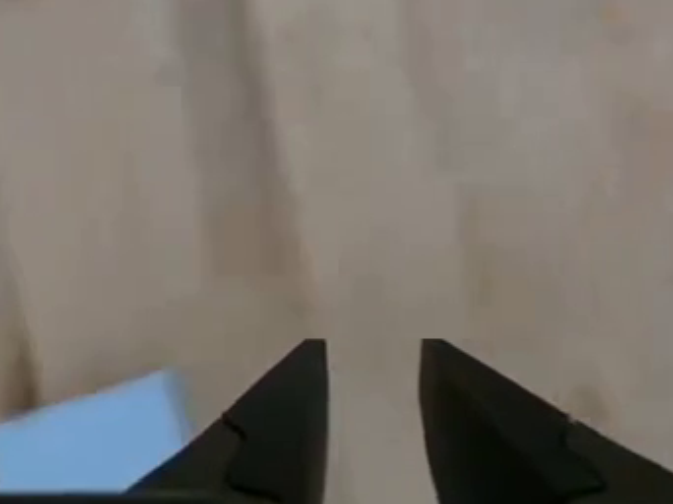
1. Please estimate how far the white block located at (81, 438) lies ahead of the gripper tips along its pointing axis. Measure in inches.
It's 2.3 inches.
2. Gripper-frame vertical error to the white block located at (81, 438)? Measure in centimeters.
Move 5.8 centimeters down.
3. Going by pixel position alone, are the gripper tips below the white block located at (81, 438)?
No.
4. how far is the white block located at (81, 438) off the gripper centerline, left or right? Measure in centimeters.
From here, 7.8 centimeters to the left.
